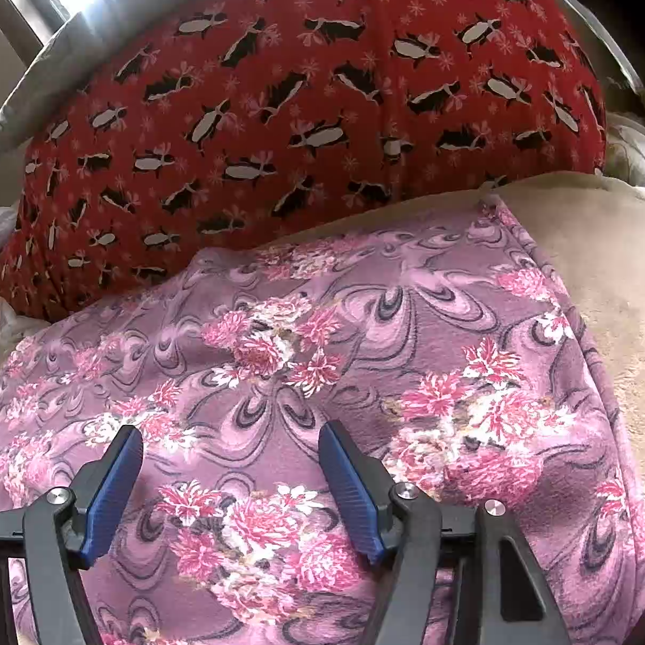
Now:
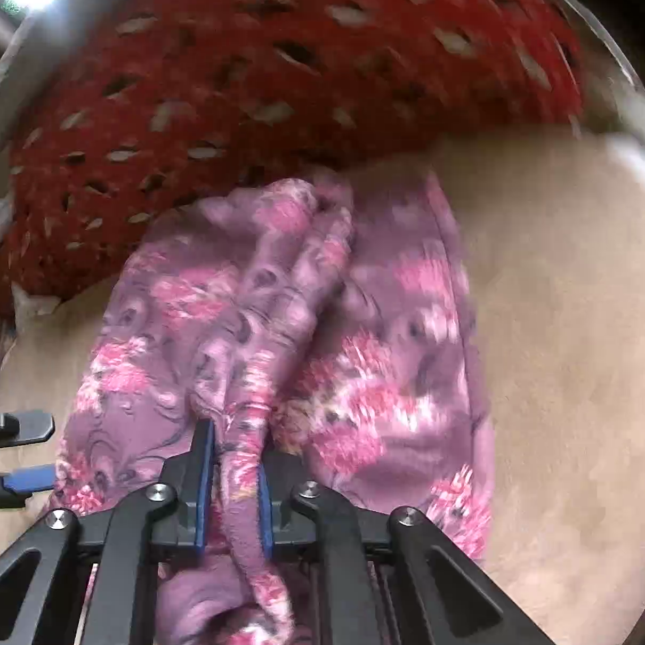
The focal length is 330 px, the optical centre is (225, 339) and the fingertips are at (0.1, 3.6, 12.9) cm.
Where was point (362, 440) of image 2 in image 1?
[515, 463]
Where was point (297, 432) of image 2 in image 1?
[432, 472]
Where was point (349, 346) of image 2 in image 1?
[474, 359]
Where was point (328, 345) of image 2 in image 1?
[450, 359]
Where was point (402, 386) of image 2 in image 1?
[540, 396]
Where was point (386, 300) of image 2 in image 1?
[500, 310]
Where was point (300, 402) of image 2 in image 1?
[428, 433]
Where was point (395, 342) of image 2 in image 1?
[521, 351]
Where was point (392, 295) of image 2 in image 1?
[503, 304]
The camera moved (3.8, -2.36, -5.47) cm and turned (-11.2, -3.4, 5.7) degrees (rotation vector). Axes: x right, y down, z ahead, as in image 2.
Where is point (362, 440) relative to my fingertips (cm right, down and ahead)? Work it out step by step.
Match in image 1: (515, 463)
Lens distortion: too large to triangulate
Estimated depth ≈ 12.0 cm
Right of the camera ≈ 5.5 cm
Down from the camera ≈ 4.0 cm
Offset = (right, down, depth) - fingertips = (5.5, 4.0, 12.0) - (0.1, 3.6, 12.9) = (5.4, 0.4, -0.9) cm
Between the fingers? no
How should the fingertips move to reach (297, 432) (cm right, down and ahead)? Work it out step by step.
Match in image 1: (432, 472)
Lens distortion: too large to triangulate
Estimated depth ≈ 13.4 cm
Right of the camera ≈ 3.1 cm
Down from the camera ≈ 3.9 cm
Offset = (right, down, depth) - fingertips = (3.1, 3.9, 13.4) - (0.1, 3.6, 12.9) = (3.0, 0.3, 0.5) cm
Between the fingers? maybe
